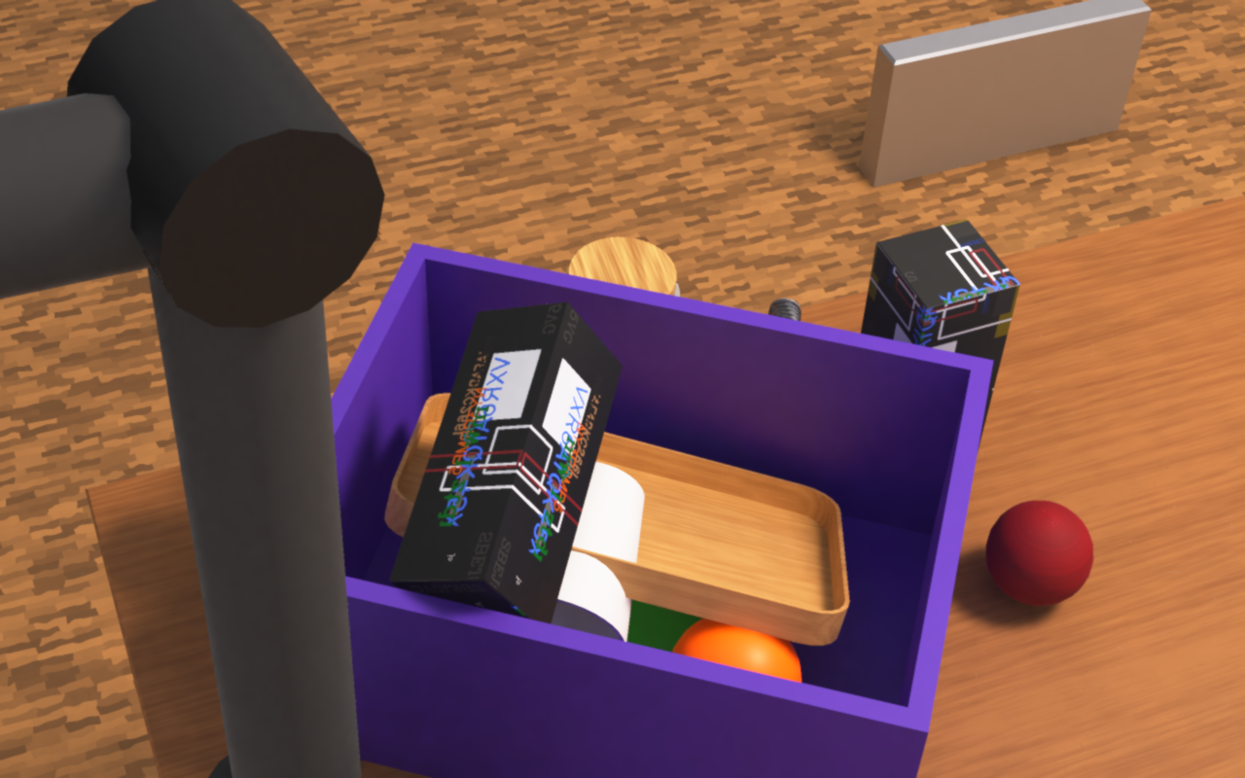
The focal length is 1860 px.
Length of the straight line joining the ball at (1039, 552) and the spot at (666, 451)? No need to be exact.
=> 0.3 metres
How far does the camera sit from the spot at (898, 243)? No need to be exact.
=> 1.3 metres
Estimate the distance that separates the spot at (577, 389) and the spot at (398, 666). No need to be exact.
=> 0.2 metres
hey which is further back, the box at (511, 463) or the ball at (1039, 552)
=> the ball
